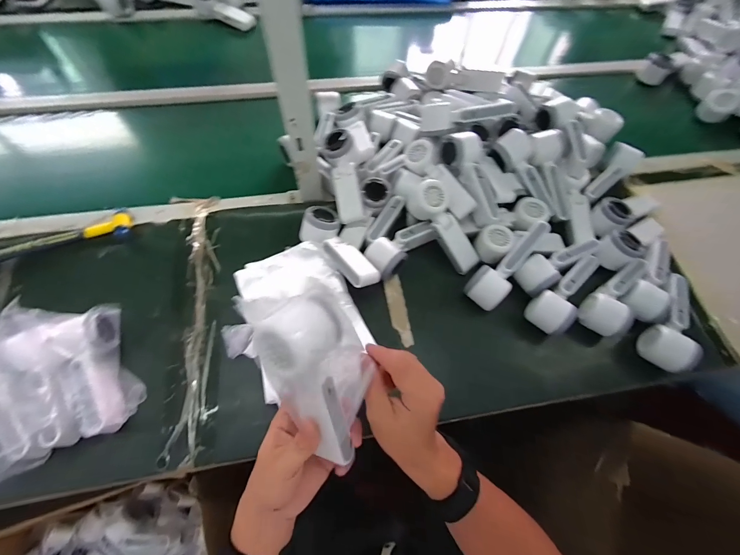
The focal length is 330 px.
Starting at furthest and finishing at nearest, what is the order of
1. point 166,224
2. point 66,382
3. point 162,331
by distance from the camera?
point 166,224 > point 162,331 > point 66,382

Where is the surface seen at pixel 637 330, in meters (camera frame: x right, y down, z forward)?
(0.436, 0.086, 0.530)

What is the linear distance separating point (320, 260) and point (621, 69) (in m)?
0.964

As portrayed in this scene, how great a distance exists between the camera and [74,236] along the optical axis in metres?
0.550

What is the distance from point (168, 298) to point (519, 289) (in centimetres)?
57.7

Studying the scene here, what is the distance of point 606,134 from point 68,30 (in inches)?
63.20

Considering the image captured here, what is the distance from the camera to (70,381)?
41.7 centimetres

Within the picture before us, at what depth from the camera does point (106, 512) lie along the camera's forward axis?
0.682 meters

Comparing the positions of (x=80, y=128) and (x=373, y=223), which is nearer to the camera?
(x=373, y=223)

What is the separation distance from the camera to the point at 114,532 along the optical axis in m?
0.682

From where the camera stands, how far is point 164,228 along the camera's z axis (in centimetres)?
58.0

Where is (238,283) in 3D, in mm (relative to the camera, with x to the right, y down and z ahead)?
(-196, 9, 484)

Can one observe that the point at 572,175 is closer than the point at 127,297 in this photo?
No

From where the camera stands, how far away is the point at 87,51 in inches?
46.66

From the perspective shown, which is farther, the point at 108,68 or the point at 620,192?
the point at 108,68

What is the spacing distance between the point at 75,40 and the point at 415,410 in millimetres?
1673

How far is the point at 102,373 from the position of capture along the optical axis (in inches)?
16.97

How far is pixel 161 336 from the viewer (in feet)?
1.627

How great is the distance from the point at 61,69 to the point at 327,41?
3.213 ft

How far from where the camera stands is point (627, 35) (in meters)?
1.075

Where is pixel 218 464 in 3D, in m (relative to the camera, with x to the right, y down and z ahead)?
(-0.199, 0.245, 0.426)

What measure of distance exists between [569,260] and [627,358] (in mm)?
184

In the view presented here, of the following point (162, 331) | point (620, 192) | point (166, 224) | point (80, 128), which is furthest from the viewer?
point (80, 128)
